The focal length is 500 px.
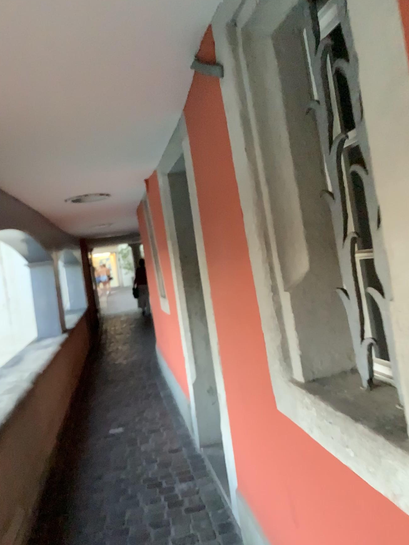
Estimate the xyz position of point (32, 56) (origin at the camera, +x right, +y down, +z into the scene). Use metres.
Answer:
(-0.50, -0.64, 1.48)

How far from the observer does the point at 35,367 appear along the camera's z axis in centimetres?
393

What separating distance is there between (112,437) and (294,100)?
3200 mm

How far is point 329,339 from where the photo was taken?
4.36 feet

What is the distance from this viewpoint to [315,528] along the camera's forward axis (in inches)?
52.3

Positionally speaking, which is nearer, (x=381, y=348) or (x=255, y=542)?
(x=381, y=348)

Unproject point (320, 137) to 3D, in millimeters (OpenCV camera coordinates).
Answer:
(286, -332, 1241)

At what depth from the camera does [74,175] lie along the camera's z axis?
10.8ft

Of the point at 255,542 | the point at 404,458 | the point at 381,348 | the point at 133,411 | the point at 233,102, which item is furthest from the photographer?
the point at 133,411

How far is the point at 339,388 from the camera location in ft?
4.09

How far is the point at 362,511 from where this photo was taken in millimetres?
1026

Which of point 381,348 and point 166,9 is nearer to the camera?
point 381,348

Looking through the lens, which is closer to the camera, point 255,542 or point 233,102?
point 233,102

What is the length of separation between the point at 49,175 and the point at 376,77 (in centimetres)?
277

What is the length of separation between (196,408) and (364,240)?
8.81ft

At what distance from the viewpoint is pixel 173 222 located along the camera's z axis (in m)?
3.37

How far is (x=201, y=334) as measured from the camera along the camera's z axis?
3.06m

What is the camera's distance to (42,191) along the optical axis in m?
3.79

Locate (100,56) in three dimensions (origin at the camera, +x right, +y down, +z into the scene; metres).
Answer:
(-0.32, -0.67, 1.56)

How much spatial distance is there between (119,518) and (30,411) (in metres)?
0.89

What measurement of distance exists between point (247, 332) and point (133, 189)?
9.18ft

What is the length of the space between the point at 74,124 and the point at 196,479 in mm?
2121

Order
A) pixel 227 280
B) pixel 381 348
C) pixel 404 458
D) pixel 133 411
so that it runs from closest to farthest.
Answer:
pixel 404 458 → pixel 381 348 → pixel 227 280 → pixel 133 411
